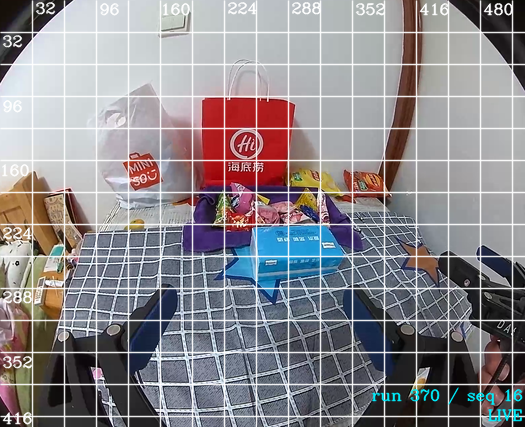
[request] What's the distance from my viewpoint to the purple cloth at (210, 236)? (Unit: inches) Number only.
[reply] 15.0
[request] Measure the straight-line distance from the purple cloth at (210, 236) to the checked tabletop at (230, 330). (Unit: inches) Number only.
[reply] 7.1
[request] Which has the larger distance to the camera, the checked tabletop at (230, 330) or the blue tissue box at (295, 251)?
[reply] blue tissue box
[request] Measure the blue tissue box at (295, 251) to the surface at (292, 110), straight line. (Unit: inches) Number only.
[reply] 13.7
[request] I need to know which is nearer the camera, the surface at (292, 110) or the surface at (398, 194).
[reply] surface at (292, 110)
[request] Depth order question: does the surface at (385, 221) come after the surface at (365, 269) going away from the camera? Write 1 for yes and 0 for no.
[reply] 1
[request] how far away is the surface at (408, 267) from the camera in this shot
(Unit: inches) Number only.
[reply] 15.2
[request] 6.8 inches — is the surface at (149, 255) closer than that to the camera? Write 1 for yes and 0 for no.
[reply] 0
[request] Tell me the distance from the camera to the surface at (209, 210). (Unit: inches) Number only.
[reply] 18.8
